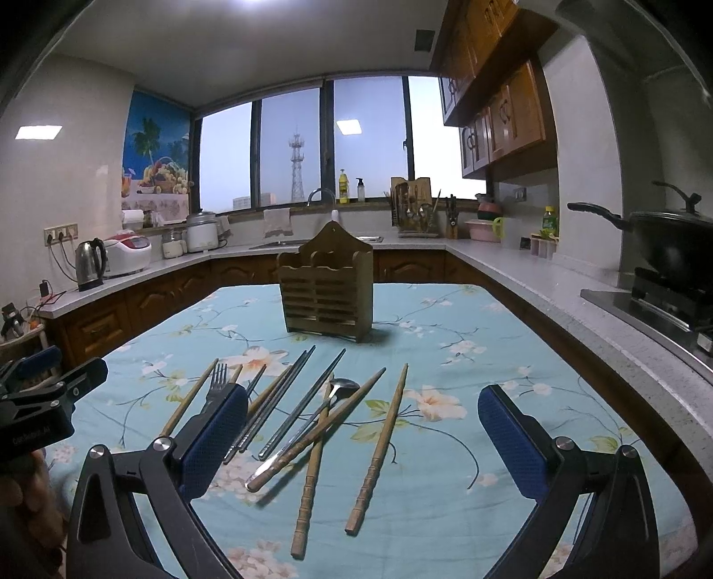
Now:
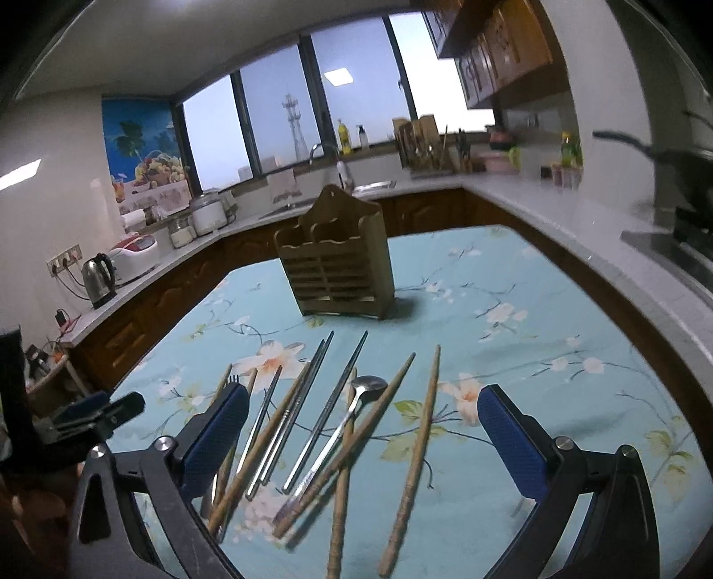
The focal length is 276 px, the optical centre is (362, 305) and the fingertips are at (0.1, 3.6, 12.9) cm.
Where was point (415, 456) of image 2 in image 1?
[381, 439]
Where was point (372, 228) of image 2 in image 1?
[363, 263]
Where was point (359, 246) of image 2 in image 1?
[351, 275]
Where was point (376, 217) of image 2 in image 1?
[367, 254]
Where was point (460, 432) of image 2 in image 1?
[420, 425]
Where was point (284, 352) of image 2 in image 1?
[269, 356]
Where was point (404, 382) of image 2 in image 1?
[374, 387]
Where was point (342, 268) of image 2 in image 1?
[332, 293]
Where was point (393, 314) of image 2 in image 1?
[369, 340]
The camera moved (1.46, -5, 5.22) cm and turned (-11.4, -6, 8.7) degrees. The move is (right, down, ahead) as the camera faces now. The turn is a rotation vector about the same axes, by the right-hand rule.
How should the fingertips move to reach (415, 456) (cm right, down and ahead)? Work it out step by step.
Same point in image 1: (381, 439)
Lens distortion: too large to triangulate
Depth ≈ 18.8 cm
Right of the camera ≈ 4.1 cm
Down from the camera ≈ 11.7 cm
From the fingertips = (right, down, depth) - fingertips = (4.1, 11.7, 18.8) - (0.1, 3.6, 12.9) = (4.0, 8.1, 5.9) cm
Would the fingertips close on that exact spot? no
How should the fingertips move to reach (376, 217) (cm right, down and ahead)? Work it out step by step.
Same point in image 1: (367, 254)
Lens distortion: too large to triangulate
Depth ≈ 34.6 cm
Right of the camera ≈ 1.8 cm
Down from the camera ≈ -11.6 cm
From the fingertips = (right, down, depth) - fingertips = (1.8, -11.6, 34.6) - (0.1, 3.6, 12.9) = (1.7, -15.2, 21.7) cm
Would the fingertips close on that exact spot? no
